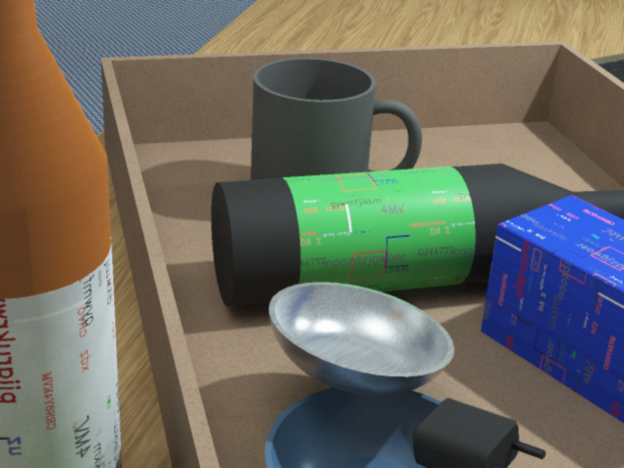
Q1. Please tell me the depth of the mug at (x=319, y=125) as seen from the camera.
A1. 69.4cm

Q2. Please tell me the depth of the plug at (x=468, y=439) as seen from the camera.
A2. 46.2cm

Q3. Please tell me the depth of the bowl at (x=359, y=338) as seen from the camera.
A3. 55.7cm

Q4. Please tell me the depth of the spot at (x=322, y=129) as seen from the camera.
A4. 69.6cm

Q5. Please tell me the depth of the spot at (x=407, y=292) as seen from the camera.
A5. 66.4cm

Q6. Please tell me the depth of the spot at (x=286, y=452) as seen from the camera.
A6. 49.4cm

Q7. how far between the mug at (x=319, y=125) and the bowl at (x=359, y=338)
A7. 19.0cm

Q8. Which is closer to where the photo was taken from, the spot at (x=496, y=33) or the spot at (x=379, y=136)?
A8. the spot at (x=379, y=136)

